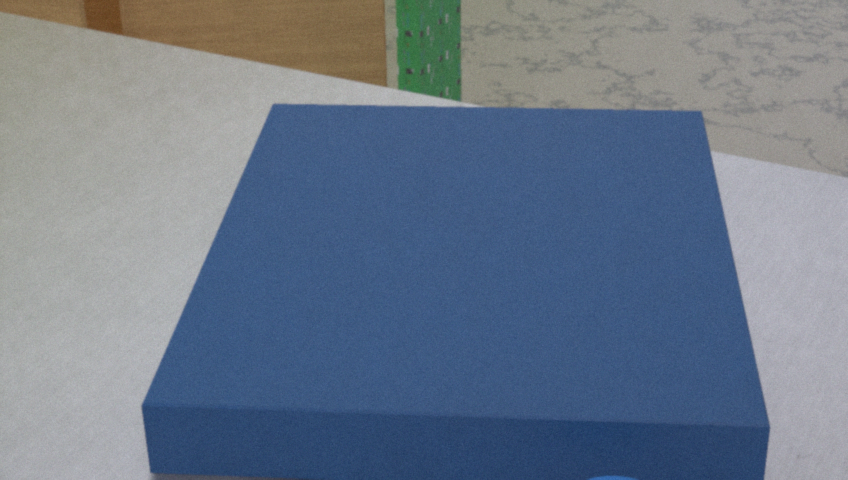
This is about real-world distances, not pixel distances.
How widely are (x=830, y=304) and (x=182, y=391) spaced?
0.849 feet

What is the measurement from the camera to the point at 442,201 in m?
0.590

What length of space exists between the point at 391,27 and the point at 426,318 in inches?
110.34

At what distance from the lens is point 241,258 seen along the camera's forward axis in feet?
1.809

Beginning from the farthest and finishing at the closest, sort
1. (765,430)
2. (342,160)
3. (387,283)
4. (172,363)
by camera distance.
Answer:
(342,160) > (387,283) > (172,363) > (765,430)

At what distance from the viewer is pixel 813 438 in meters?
0.493

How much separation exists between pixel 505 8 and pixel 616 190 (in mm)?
2818

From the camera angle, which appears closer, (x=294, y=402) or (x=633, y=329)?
(x=294, y=402)

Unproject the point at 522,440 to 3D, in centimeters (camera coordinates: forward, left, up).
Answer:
(46.3, -3.2, -6.4)

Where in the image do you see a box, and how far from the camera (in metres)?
(466, 305), 0.518 metres

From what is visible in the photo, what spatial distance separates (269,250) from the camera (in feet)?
1.826

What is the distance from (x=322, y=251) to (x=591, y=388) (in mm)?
133

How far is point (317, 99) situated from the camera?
0.759 meters

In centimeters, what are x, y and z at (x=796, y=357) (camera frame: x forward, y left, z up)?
(53.7, -13.8, -4.4)

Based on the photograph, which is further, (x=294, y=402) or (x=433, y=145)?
(x=433, y=145)

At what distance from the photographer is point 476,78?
2.993 metres

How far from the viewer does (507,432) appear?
462 millimetres

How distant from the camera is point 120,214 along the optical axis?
64.8 cm
